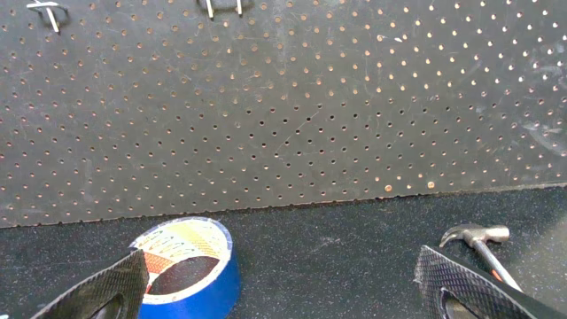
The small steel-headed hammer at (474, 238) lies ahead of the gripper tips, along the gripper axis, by 0.137 metres.
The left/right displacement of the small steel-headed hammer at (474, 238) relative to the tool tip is 0.180 metres right.
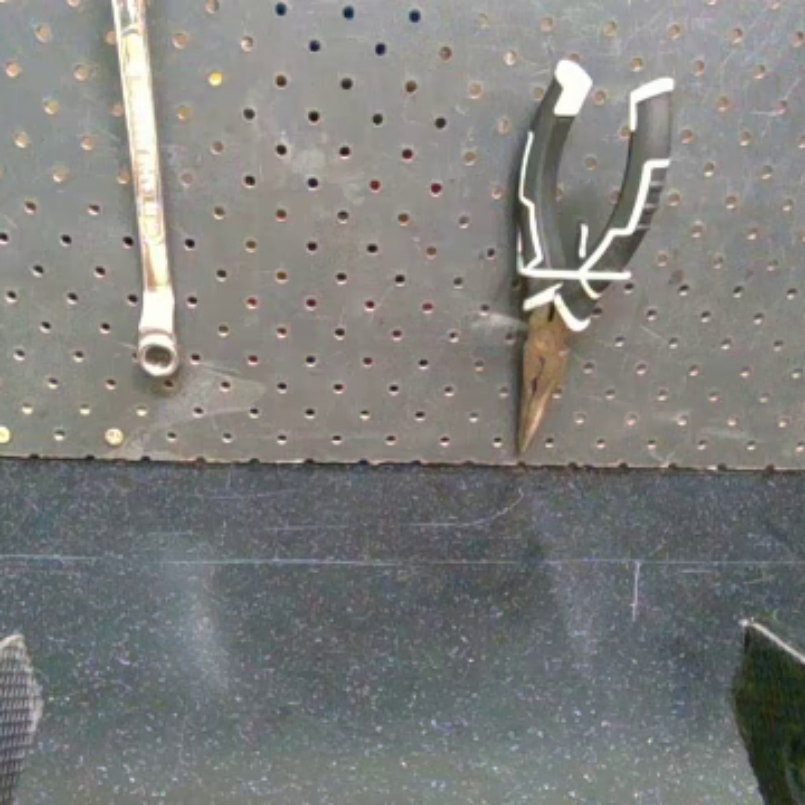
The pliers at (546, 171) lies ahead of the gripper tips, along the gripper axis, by 0.241 metres.
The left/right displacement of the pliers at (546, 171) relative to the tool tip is 0.058 metres right.
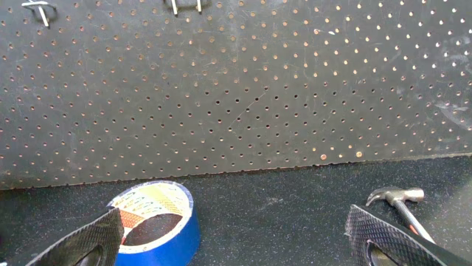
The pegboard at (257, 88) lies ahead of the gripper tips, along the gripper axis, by 0.230 metres.
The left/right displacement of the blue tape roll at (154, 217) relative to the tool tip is 0.101 metres left.
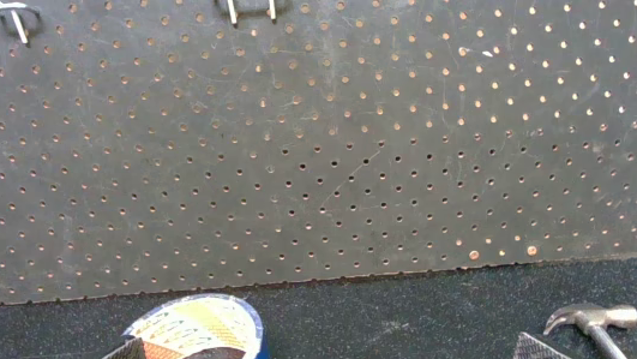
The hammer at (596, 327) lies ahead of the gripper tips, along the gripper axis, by 0.134 metres.
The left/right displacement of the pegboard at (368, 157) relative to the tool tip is 0.026 metres right.
